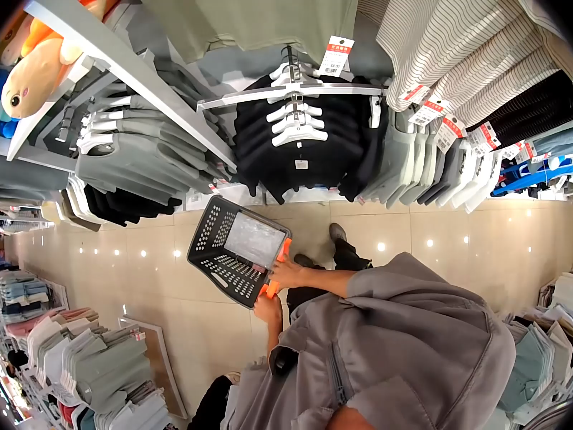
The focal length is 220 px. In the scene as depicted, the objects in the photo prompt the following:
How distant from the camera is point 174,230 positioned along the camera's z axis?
163.1cm

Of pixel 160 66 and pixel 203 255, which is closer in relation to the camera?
pixel 160 66

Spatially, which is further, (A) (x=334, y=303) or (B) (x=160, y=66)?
(B) (x=160, y=66)

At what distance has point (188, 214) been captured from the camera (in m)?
1.66

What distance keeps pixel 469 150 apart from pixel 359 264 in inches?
32.34

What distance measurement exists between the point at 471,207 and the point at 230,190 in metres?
1.42

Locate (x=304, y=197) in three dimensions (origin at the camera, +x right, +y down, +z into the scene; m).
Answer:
(0.117, -0.116, 1.432)

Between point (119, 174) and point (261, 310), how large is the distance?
30.31 inches

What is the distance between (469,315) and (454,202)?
2.802 ft

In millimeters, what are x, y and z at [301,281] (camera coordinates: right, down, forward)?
(39, 171, 553)

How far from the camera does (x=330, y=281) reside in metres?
0.50

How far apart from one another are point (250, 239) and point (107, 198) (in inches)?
36.20

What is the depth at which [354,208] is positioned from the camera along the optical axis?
1453 millimetres

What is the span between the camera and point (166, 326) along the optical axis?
160.2 cm

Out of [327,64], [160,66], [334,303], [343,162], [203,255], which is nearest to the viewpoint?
[327,64]

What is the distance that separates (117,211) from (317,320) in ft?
3.50

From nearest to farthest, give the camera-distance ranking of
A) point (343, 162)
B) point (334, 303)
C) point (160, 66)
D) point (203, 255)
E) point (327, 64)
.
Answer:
point (327, 64), point (334, 303), point (160, 66), point (343, 162), point (203, 255)

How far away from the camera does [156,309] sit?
174.2 centimetres

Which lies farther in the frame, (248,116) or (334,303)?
(248,116)

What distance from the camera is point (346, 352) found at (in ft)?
0.82

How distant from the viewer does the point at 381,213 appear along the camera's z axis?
1.49 metres

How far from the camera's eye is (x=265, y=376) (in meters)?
0.36

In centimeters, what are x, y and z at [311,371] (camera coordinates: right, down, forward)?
(3.9, 23.4, 26.9)
